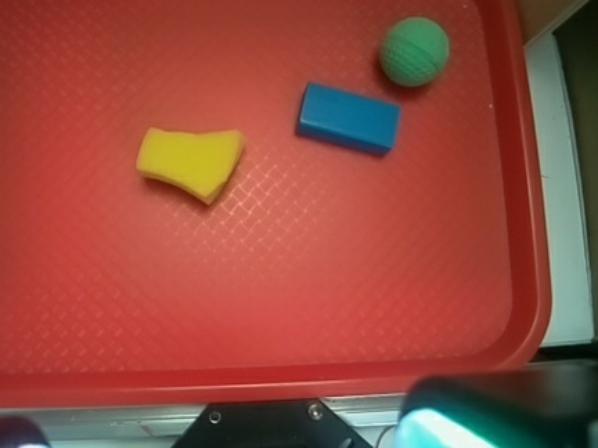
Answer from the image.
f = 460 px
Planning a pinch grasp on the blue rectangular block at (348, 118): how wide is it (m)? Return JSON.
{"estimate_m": 0.033}
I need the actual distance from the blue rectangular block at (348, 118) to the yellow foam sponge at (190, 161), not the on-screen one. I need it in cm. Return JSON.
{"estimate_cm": 10.2}
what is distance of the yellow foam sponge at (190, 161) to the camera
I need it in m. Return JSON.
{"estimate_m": 0.270}
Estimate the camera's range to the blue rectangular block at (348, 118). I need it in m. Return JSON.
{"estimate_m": 0.281}
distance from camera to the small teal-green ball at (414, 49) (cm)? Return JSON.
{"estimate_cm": 26.8}
